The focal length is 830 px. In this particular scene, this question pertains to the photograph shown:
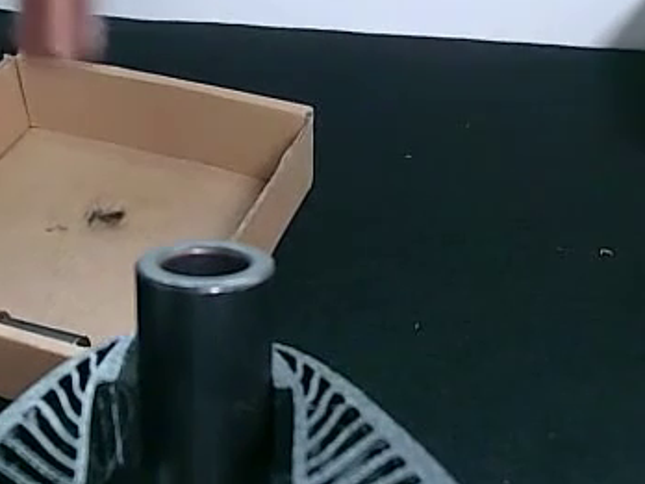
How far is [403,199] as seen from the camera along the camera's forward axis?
0.38 meters

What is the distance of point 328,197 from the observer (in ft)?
1.25

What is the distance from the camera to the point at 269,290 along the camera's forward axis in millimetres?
118

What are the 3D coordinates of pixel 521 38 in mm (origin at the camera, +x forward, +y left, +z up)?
(482, -112, 115)

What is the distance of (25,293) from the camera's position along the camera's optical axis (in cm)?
33.4

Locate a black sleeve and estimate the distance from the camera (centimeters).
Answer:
(201, 377), 11.4 centimeters

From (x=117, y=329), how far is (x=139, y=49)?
0.715ft

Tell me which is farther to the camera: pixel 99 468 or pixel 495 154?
pixel 495 154

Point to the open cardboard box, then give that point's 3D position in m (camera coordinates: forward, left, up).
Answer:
(58, 223), at (0.366, 0.118, 0.008)

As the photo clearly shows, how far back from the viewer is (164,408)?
0.12 meters

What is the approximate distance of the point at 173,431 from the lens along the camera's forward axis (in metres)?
0.12

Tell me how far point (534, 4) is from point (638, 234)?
0.538 feet

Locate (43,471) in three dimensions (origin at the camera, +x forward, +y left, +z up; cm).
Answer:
(9.6, 3.3, -2.7)

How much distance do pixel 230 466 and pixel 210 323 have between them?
23 mm

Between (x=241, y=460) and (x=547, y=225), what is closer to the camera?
(x=241, y=460)

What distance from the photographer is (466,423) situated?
0.961 ft

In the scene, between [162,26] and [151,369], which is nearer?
[151,369]

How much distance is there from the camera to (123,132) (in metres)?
0.40

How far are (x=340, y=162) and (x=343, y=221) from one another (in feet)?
0.14
